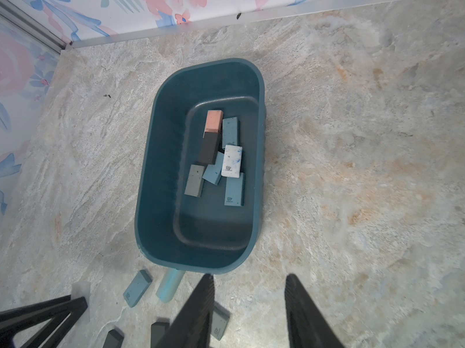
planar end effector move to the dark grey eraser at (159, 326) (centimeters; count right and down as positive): (-12.7, +21.0)
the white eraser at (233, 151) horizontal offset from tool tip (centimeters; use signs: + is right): -2.7
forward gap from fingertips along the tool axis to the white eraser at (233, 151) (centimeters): 20.1
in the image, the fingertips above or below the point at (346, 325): above
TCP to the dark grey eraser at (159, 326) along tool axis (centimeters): 9.0
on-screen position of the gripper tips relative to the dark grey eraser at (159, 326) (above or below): above
